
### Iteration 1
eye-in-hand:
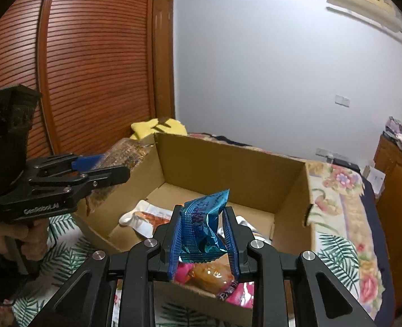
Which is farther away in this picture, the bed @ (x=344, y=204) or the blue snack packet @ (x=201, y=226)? The bed.
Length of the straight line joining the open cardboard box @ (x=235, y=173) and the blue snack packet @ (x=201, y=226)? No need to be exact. Somewhere around 22cm.
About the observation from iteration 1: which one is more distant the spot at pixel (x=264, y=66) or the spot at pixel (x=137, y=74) Probably the spot at pixel (x=264, y=66).

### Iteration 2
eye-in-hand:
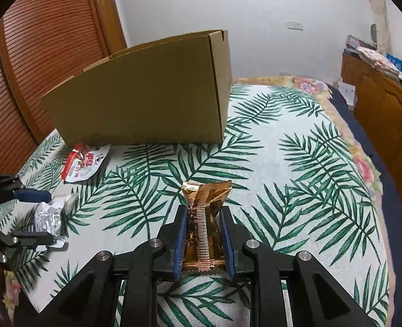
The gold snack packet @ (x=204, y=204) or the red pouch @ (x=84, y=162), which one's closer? The gold snack packet, by the look of it.
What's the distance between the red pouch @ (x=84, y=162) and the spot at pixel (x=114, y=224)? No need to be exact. I'd say 12cm.
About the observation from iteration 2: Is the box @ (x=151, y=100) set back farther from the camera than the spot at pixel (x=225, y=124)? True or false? False
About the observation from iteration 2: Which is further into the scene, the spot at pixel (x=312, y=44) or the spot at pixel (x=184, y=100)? The spot at pixel (x=312, y=44) is the farther one.
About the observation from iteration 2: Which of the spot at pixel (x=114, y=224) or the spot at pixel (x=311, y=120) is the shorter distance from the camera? The nearer one is the spot at pixel (x=114, y=224).
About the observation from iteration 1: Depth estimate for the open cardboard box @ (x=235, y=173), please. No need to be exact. 31cm.
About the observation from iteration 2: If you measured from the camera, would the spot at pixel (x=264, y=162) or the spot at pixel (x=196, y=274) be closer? The spot at pixel (x=196, y=274) is closer to the camera.
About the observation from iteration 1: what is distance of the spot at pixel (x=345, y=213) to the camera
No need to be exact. I'd say 60cm.
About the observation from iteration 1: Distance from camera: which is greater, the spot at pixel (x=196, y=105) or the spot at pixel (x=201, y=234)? The spot at pixel (x=196, y=105), by depth.
